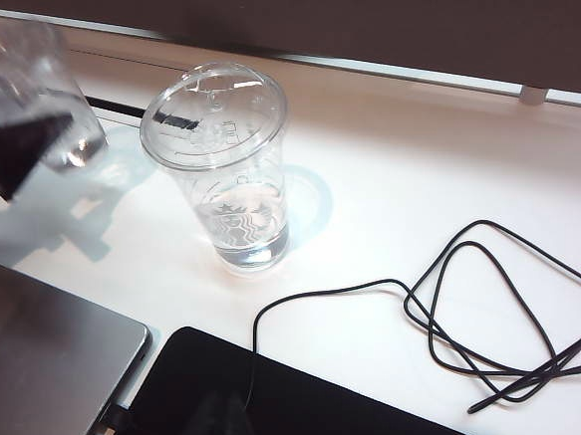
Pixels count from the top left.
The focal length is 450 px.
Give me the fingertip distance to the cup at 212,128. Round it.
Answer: 0.22 m
